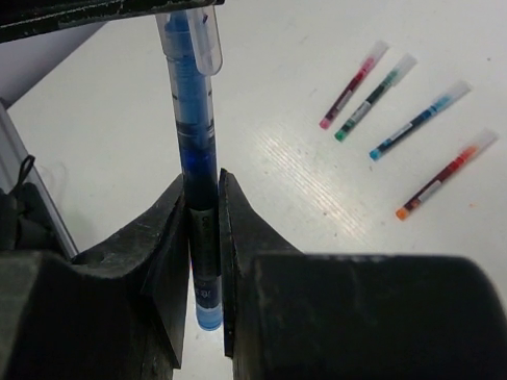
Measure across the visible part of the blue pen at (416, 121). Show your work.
True size: about 14.6 cm
Edge pixels: (370, 156), (467, 83)
Size in the image = sqrt((467 - 370)^2 + (156 - 83)^2) = 121 px
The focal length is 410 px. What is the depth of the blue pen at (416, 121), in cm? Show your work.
Distance from the camera = focal length * true size / size in the image = 410 * 14.6 / 121 = 49.5 cm
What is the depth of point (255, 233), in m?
0.091
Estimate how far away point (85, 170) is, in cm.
61.2
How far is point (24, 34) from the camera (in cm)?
8.8
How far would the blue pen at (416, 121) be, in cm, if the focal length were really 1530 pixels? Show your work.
Distance from the camera = focal length * true size / size in the image = 1530 * 14.6 / 121 = 184.6 cm
